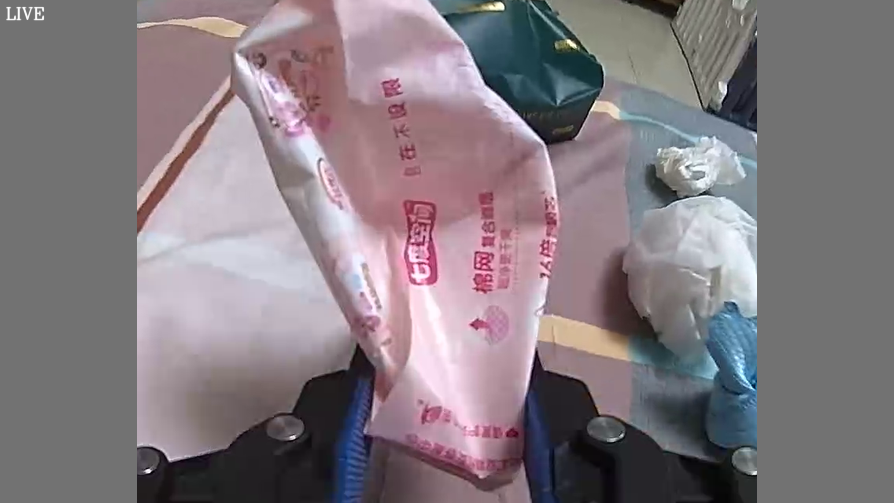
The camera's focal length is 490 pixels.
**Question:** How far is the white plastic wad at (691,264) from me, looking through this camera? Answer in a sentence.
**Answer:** The camera sees the white plastic wad at (691,264) at a depth of 7.4 in.

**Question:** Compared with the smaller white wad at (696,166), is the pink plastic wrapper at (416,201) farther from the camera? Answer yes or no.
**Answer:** No

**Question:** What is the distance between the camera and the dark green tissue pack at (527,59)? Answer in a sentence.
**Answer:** From where the picture was taken, the dark green tissue pack at (527,59) is about 9.9 in away.

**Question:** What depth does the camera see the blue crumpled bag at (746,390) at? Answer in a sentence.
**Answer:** Along the camera's viewing axis, the blue crumpled bag at (746,390) is 6.7 in out.

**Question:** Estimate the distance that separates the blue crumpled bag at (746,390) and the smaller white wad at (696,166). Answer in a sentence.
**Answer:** A string stretched from the blue crumpled bag at (746,390) to the smaller white wad at (696,166) would measure 6.2 in.

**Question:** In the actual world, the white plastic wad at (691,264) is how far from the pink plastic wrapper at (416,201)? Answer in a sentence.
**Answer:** The white plastic wad at (691,264) and the pink plastic wrapper at (416,201) sit about 5.5 in from each other.

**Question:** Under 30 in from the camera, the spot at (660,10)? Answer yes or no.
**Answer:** No

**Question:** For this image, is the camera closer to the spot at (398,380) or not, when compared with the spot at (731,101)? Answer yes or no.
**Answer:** Yes

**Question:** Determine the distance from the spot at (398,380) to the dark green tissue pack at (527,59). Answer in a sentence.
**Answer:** The estimated distance from the dark green tissue pack at (527,59) to the spot at (398,380) is 8.4 in.

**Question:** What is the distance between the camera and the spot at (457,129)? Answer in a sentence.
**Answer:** The z-distance from the camera to the spot at (457,129) is 3.9 in.

